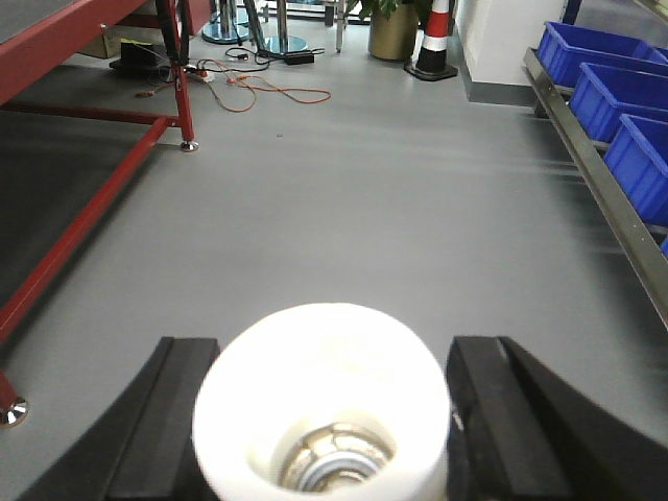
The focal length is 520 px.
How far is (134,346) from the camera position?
1.468 m

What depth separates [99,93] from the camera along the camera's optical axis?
8.442 feet

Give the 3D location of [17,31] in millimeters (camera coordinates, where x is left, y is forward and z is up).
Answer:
(751, 1245, 481)

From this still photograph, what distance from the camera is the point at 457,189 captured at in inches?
82.06

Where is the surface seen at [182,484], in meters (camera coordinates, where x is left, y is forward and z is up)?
(0.025, 0.086, -0.042)

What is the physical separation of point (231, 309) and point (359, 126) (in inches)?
47.56

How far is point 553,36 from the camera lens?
6.836 feet

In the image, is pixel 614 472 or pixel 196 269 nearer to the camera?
pixel 614 472

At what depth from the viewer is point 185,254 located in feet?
5.750

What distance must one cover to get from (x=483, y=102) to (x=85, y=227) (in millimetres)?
1945

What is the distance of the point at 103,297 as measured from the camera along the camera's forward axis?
5.248 feet

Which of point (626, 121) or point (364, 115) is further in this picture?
point (364, 115)

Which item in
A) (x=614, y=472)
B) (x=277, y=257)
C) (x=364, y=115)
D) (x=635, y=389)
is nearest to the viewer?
(x=614, y=472)

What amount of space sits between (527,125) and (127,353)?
6.580 feet

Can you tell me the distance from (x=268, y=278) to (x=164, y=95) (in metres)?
1.379

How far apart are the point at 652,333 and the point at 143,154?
1830 mm

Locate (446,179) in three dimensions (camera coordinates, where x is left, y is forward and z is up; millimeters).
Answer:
(-467, 2138, 225)

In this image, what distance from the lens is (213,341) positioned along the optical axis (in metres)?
0.126

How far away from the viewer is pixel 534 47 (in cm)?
240.9

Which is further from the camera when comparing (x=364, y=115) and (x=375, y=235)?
(x=364, y=115)

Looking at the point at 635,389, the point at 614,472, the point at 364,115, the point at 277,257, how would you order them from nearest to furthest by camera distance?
the point at 614,472 < the point at 635,389 < the point at 277,257 < the point at 364,115

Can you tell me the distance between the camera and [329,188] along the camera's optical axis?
2.061 meters

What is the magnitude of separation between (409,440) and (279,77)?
2.861m
